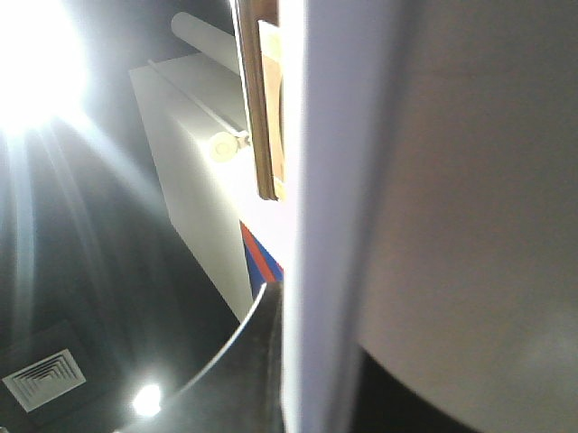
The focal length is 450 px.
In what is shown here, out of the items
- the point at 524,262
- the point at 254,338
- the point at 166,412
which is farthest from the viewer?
the point at 524,262

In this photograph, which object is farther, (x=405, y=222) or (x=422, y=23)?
(x=405, y=222)

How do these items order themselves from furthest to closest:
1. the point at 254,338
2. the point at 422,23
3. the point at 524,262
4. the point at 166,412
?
the point at 524,262 > the point at 422,23 > the point at 254,338 > the point at 166,412

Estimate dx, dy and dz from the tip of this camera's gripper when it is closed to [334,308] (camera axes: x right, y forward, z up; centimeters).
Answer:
(1.6, 4.8, -1.0)

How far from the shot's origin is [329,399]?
2.77 inches

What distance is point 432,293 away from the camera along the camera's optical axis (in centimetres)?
25.3

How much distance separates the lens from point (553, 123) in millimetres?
207

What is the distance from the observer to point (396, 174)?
24.4 cm

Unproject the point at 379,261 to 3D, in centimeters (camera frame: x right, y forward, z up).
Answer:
(4.8, 24.4, -3.2)

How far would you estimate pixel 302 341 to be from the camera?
0.307ft

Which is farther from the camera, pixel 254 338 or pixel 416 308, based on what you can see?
pixel 416 308

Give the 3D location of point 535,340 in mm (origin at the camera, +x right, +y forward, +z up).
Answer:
(135, 249, -76)

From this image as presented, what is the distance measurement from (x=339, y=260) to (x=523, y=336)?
0.211m

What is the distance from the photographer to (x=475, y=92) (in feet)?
0.678

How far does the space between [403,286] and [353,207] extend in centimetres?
18.6

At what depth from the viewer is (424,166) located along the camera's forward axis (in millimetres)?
243

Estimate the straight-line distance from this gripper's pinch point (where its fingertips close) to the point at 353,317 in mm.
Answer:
122

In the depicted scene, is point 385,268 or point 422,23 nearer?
point 422,23

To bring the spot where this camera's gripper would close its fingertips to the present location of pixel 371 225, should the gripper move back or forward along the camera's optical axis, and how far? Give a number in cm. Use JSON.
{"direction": "forward", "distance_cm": 10.7}

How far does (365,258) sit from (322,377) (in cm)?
16.3

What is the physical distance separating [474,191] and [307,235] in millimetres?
197

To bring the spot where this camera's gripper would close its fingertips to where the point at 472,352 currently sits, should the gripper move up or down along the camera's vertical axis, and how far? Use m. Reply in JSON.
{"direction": "down", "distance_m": 0.057}

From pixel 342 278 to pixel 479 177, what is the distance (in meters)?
0.155

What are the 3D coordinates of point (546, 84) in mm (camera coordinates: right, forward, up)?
(113, 199, 53)

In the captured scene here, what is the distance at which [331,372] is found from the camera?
0.077m

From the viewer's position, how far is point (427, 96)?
21.5 cm
